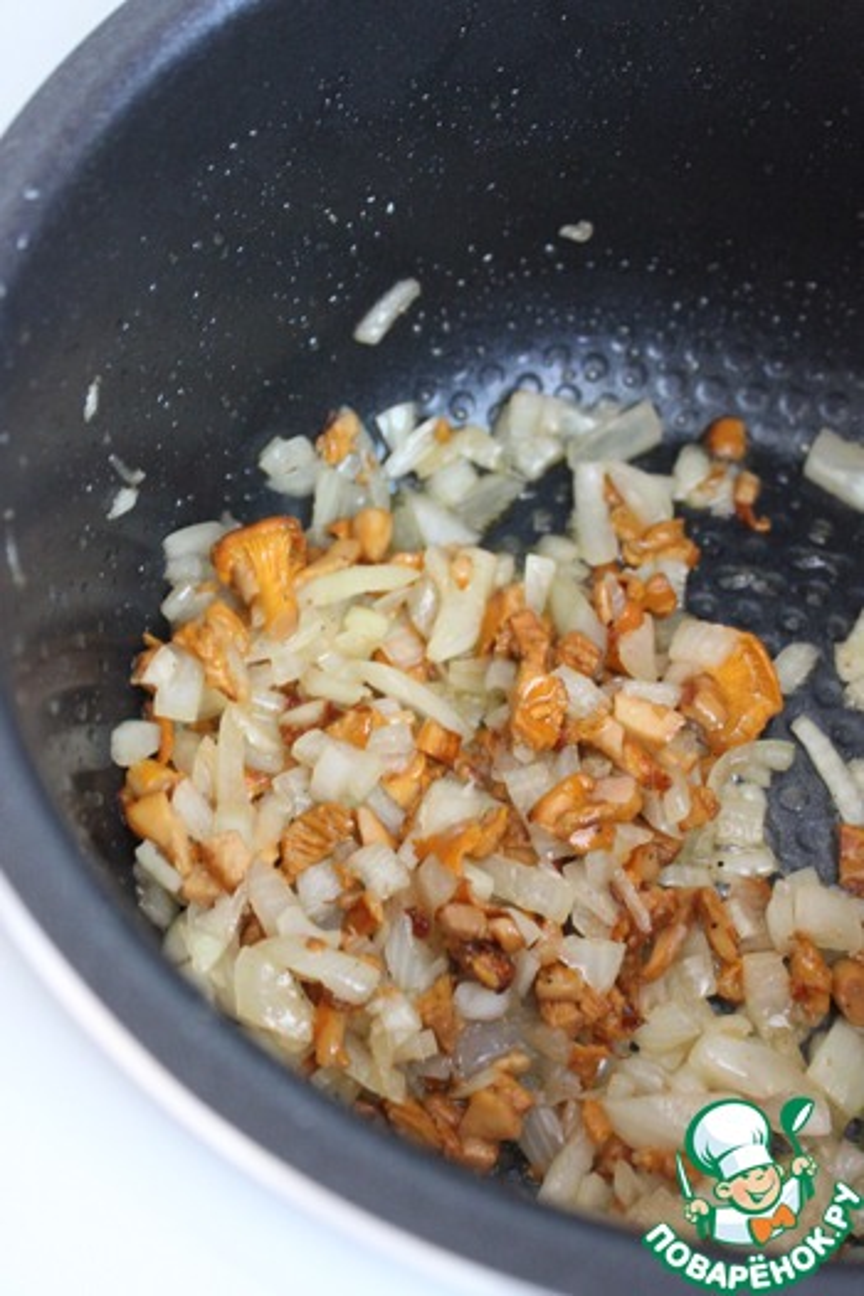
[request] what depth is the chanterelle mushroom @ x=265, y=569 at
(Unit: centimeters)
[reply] Roughly 47.7 centimeters.
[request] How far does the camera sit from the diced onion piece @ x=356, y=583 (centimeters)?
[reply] Estimated at 48.4 centimeters.
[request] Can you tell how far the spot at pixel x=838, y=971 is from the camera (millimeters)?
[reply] The spot at pixel x=838, y=971 sits about 467 millimeters away.
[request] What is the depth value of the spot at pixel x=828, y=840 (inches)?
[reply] It's about 19.3 inches away.
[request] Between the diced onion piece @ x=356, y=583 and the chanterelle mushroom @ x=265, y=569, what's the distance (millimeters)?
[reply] Best guess: 19 millimeters.
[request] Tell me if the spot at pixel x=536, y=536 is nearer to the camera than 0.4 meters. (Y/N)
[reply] N
